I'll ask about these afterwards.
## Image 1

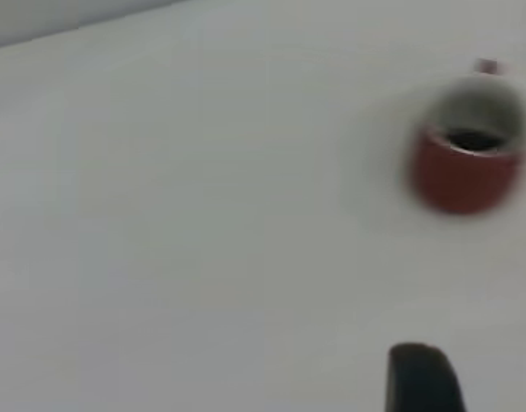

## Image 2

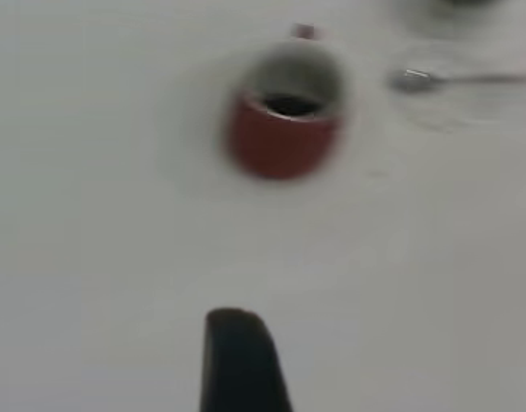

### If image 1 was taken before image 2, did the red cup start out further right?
yes

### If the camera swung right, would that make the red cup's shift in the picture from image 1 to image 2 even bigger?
yes

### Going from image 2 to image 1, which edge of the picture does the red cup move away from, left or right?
left

